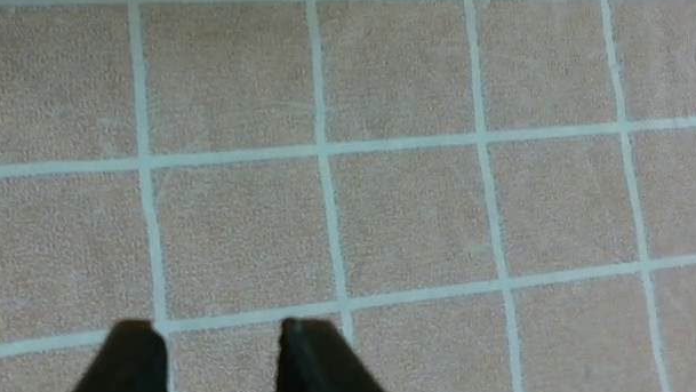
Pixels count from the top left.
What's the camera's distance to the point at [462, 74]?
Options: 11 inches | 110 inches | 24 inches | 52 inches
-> 11 inches
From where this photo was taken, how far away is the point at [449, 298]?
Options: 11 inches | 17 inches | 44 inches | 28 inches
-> 11 inches
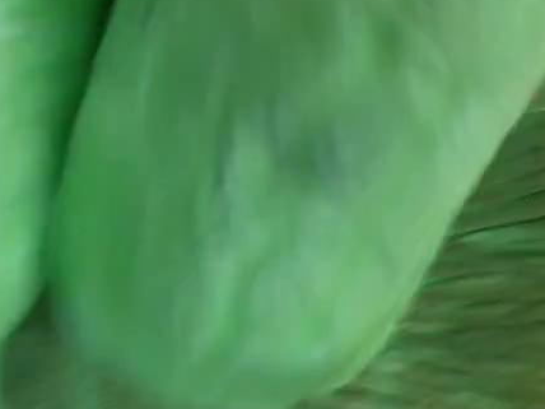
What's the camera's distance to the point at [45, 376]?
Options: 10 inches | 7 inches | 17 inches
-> 7 inches
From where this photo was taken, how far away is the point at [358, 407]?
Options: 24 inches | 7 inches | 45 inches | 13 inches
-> 7 inches
